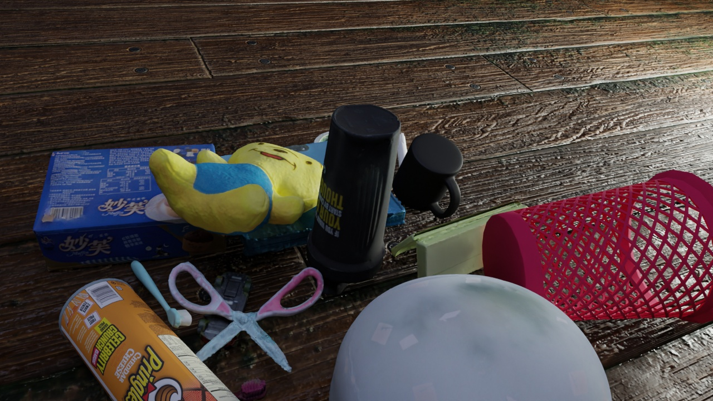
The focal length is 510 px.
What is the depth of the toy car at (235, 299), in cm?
55.7
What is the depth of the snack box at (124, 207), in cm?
65.1
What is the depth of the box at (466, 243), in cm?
67.4
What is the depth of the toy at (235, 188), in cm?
60.5
